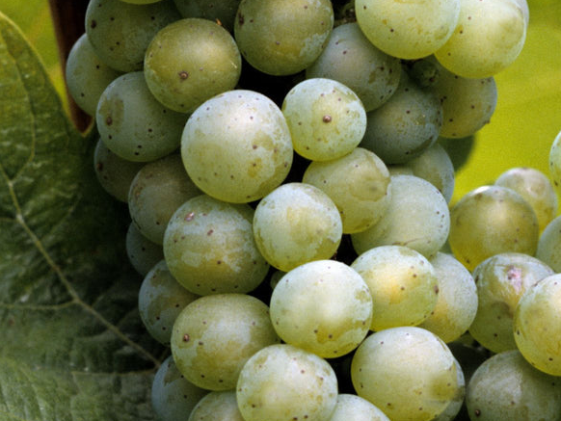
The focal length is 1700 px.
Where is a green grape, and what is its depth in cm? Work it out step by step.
Location: (237, 146)
Edges: (234, 203), (239, 90)
Apparent size = sqrt((239 - 234)^2 + (203 - 90)^2) = 113 px
Physical size ≈ 1.5 cm
Distance = focal length * physical size / apparent size = 1700 * 1.5 / 113 = 22.6 cm
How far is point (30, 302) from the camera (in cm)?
27.7
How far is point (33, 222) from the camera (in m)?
0.279
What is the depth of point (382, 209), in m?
0.240
